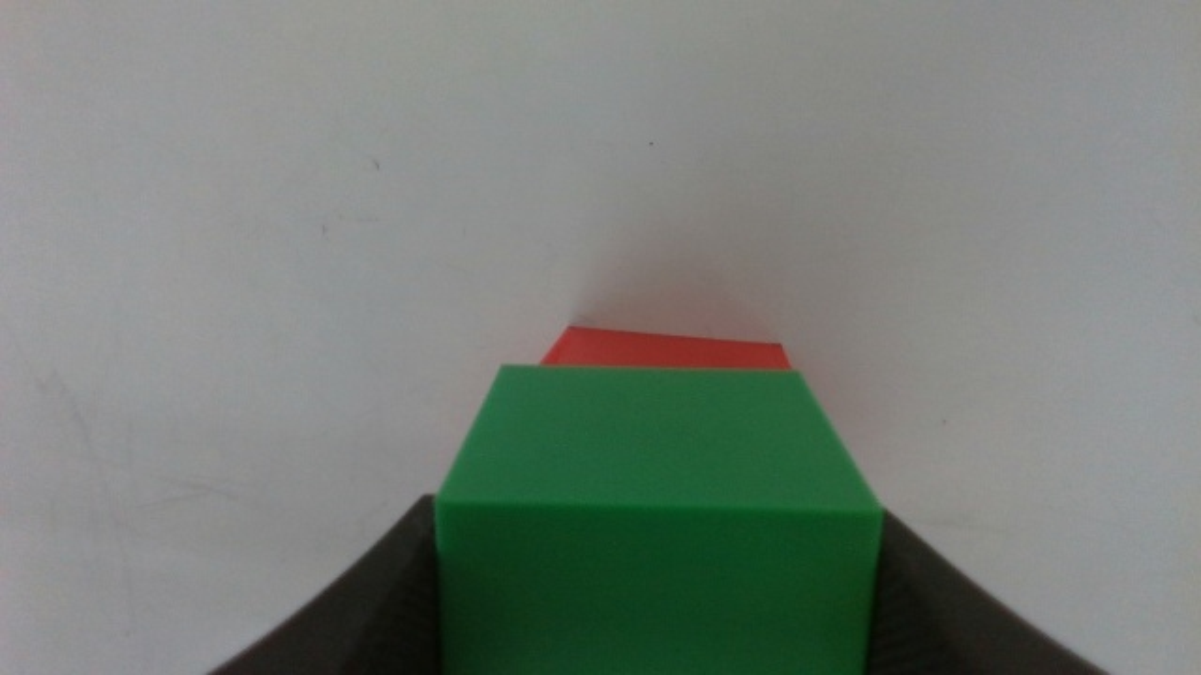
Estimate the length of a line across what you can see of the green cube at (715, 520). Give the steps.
Real size ≈ 5.5 cm
Edge pixels: (436, 520), (881, 520)
Size in the image = 881 - 436 = 445 px
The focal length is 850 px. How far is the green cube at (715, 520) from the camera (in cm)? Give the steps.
Distance from the camera = focal length · real size / size in the image = 850 · 5.5 / 445 = 10.5 cm
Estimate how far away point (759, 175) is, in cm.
18.5
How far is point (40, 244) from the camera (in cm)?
20.5
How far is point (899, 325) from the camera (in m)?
0.190
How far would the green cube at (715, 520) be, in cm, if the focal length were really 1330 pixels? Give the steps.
Distance from the camera = focal length · real size / size in the image = 1330 · 5.5 / 445 = 16.4 cm
